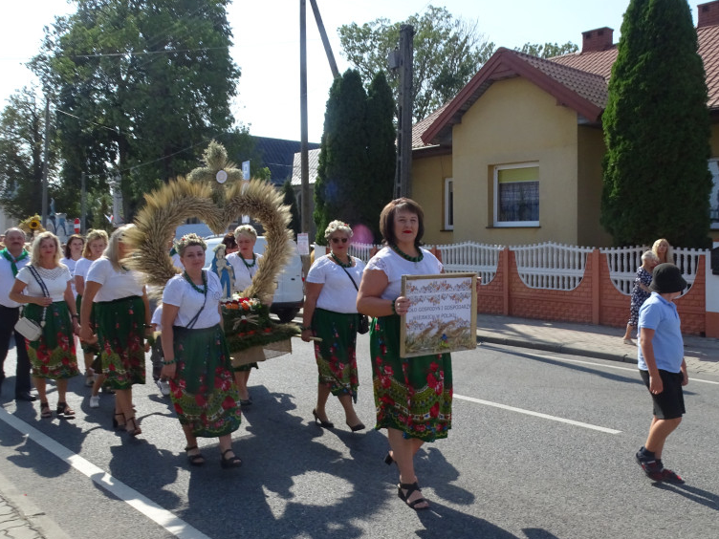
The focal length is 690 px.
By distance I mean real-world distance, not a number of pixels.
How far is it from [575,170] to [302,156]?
689 cm

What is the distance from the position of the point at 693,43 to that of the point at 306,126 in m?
9.90

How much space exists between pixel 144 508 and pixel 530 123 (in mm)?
13328

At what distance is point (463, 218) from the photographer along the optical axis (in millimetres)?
17599

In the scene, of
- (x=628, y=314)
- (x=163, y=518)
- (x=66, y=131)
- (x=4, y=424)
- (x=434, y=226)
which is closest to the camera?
(x=163, y=518)

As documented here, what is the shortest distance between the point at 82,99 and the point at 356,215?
68.3 feet

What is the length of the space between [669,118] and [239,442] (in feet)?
33.2

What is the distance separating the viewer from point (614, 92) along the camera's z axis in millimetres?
13097

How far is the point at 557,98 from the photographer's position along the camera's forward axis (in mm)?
14743

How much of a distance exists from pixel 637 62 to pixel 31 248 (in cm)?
1078

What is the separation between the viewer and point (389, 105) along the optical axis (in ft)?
64.2

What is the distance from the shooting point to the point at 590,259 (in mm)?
12721

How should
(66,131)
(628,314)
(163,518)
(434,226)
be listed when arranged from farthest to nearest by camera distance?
1. (66,131)
2. (434,226)
3. (628,314)
4. (163,518)

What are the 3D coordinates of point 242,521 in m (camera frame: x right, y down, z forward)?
(-0.71, 1.53, 4.32)

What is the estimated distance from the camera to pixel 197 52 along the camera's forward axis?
110ft

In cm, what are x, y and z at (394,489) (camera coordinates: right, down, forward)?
(24, 148, 475)

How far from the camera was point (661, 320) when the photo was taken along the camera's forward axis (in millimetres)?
4681

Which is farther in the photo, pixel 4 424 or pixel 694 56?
pixel 694 56

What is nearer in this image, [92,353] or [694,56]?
[92,353]

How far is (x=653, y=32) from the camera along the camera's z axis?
12455mm

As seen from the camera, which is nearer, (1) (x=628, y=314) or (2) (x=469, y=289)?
(2) (x=469, y=289)

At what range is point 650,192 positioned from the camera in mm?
12578

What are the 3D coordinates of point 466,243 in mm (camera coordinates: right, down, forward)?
(2384, -594, 15414)
